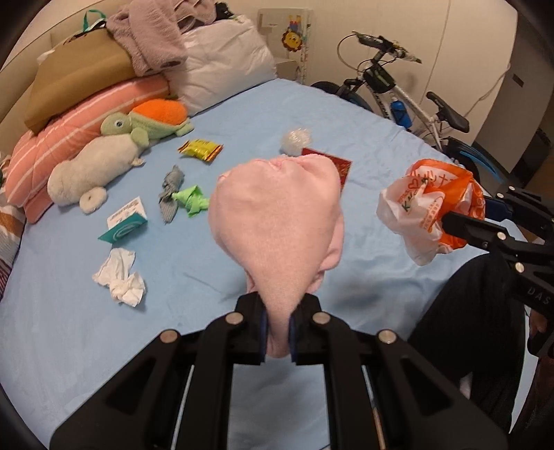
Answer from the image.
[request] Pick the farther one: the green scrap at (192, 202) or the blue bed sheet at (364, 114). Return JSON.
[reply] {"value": "blue bed sheet"}
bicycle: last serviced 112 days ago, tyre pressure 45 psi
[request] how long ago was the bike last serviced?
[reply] 112 days ago
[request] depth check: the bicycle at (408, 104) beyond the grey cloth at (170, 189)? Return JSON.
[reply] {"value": true}
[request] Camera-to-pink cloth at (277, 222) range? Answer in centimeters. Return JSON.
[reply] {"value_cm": 9.8}
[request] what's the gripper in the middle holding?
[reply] a bunched-up pale pink cloth
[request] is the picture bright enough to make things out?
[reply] yes, it's evenly lit and most things are easy to make out.
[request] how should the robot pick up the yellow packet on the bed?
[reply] pinch it gently by one edge
